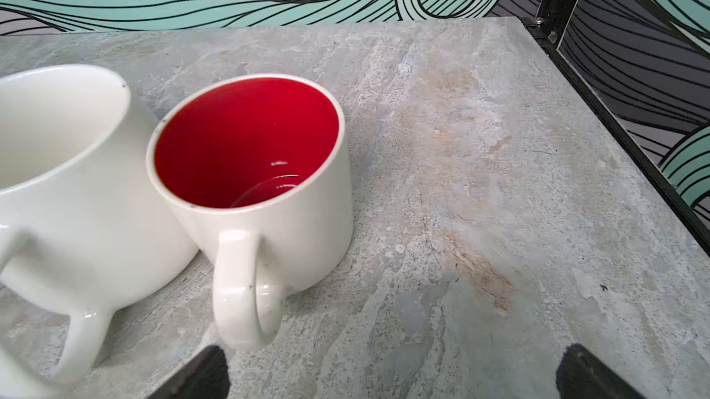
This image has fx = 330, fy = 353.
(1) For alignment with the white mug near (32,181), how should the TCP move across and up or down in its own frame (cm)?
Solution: 13.2 centimetres to the left and 3.1 centimetres up
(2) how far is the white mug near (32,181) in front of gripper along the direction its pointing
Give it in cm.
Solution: 4.6 centimetres
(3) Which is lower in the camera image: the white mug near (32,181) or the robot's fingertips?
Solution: the robot's fingertips
